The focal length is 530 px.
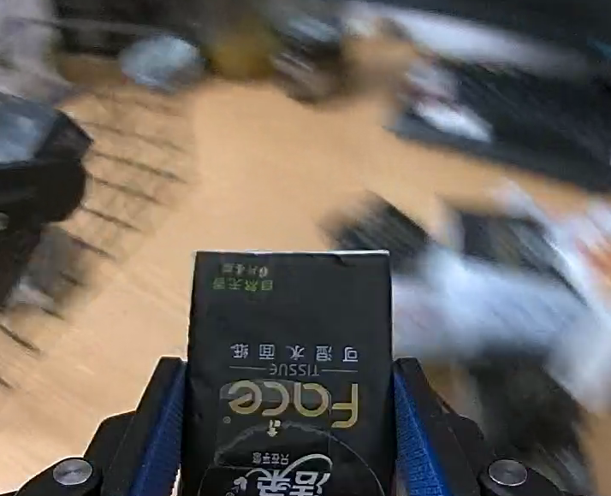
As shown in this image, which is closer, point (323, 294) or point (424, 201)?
point (323, 294)

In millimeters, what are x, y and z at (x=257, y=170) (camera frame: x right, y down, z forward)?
(-37, -59, 402)

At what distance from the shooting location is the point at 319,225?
14.18 inches

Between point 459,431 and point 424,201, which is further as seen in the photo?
point 424,201

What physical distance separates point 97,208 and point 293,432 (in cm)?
32.5

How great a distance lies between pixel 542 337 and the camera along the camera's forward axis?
0.256 m

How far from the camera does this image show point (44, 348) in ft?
0.977

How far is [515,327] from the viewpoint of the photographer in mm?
254

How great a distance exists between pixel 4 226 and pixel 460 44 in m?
0.513

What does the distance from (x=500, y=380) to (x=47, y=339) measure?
26.7cm

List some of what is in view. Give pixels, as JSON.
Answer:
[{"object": "black wire basket", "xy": [107, 191]}]

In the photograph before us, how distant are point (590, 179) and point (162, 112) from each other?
0.374 metres

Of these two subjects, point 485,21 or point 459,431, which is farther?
point 485,21

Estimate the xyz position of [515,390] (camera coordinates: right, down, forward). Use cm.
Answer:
(10.7, 7.3, 24.7)

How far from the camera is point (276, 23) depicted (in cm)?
45.3

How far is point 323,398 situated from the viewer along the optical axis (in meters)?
0.109

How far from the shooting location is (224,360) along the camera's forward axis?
11.3cm

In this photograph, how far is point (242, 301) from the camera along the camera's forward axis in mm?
120
